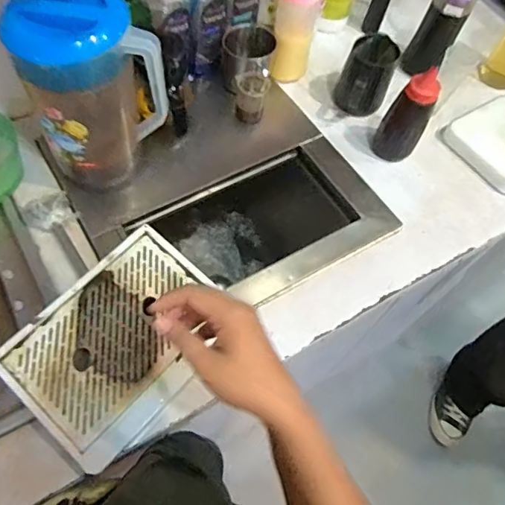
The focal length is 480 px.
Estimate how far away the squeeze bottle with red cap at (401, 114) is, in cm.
78.2
